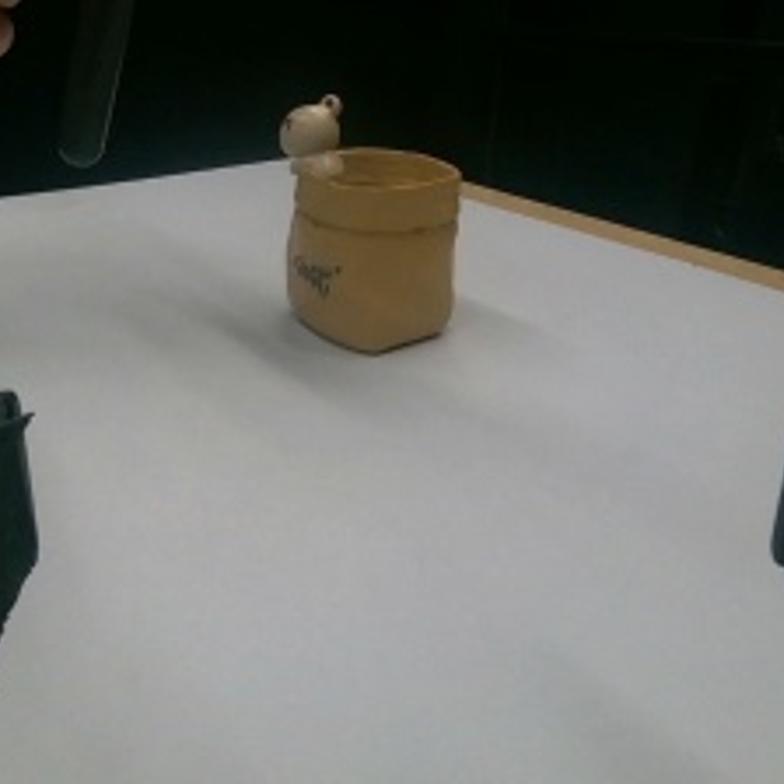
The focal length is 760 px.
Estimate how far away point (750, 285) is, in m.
0.436
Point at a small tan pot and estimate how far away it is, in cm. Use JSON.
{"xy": [372, 246], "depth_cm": 32.4}
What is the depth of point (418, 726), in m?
0.173
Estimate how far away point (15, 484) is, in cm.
7.8
